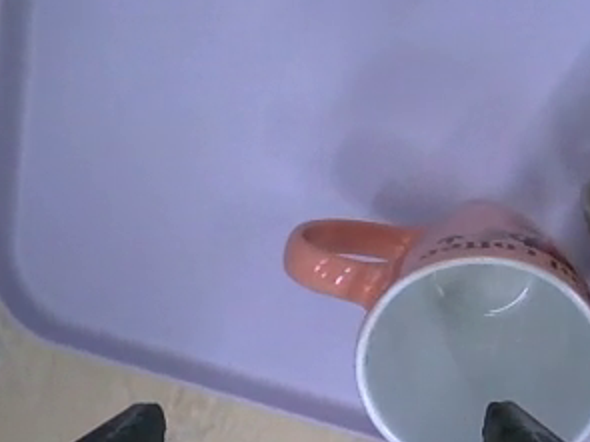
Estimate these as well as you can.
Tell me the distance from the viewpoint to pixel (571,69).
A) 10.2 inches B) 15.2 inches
A
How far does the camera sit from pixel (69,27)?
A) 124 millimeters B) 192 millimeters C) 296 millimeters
C
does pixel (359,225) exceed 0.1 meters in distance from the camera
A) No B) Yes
B
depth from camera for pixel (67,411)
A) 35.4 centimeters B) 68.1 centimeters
A
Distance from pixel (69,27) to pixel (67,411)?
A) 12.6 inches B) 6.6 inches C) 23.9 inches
B
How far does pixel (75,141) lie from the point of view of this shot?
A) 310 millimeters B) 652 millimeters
A
